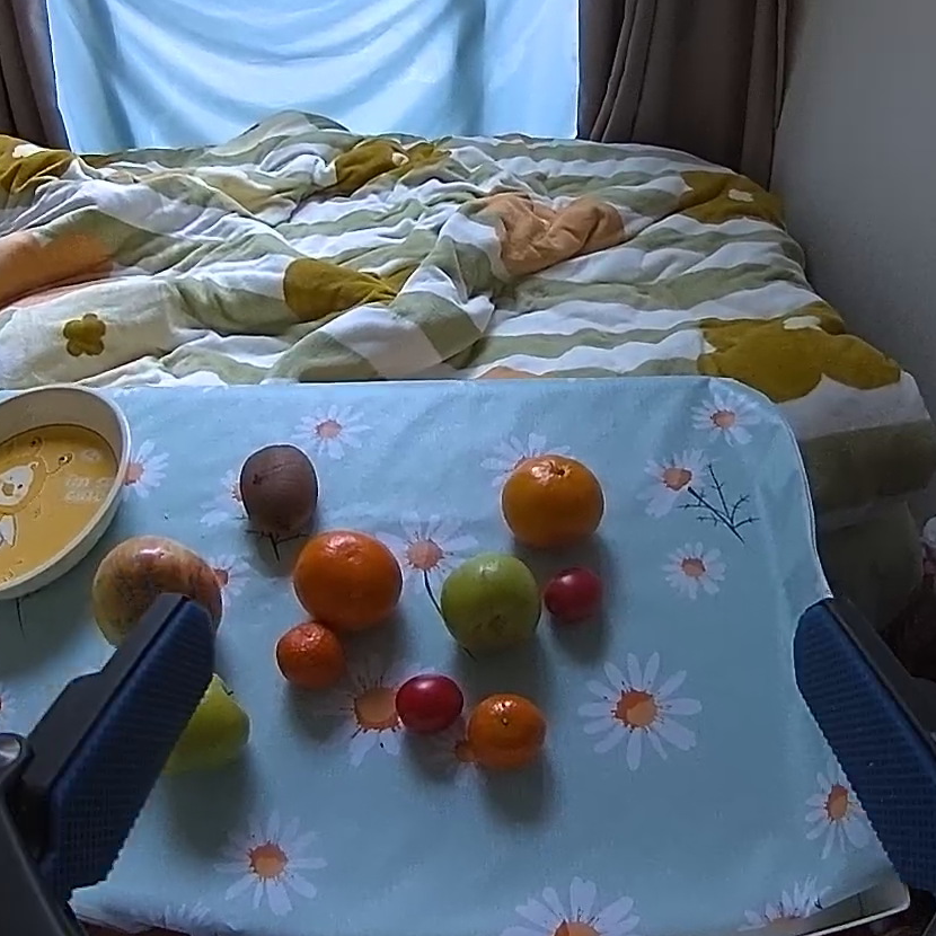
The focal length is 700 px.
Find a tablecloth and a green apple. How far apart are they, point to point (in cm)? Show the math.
Tablecloth: pixel (386, 857), depth ≈ 27.5 cm
Green apple: pixel (489, 600), depth ≈ 33.8 cm
Gap in the image plane ≈ 12.6 cm
Depth gap = 33.8 - 27.5 = 6.3 cm
Straight-line distance = √(gap in the image plane² + depth gap²) = √(12.6² + 6.3²) = 14.1 cm
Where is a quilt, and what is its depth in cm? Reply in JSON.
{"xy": [318, 282], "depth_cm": 89.0}
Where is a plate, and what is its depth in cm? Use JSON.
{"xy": [16, 493], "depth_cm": 42.4}
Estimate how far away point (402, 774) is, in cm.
30.8
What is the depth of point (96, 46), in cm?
134.8
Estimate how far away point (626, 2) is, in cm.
127.9
